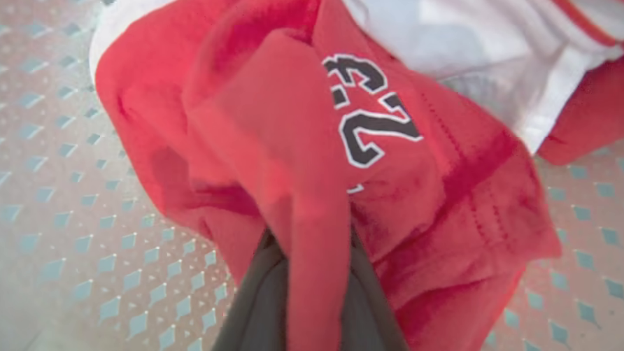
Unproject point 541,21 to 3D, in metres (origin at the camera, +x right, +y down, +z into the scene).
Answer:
(0.087, -0.058, 0.129)

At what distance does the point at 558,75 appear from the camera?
14.0 centimetres

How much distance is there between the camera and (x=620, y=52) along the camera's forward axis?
11.9 cm

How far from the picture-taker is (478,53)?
0.491ft

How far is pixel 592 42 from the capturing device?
12.2cm

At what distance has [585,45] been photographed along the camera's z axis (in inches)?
4.97

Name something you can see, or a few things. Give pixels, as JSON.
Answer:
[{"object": "basket floor", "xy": [28, 146]}]

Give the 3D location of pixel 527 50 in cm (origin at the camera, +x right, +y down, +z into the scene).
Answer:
(8.9, -5.2, 14.1)

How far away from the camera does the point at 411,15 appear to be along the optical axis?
14.6cm

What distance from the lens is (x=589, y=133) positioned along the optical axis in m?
0.14

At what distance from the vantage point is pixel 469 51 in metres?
0.15

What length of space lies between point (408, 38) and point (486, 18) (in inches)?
1.22
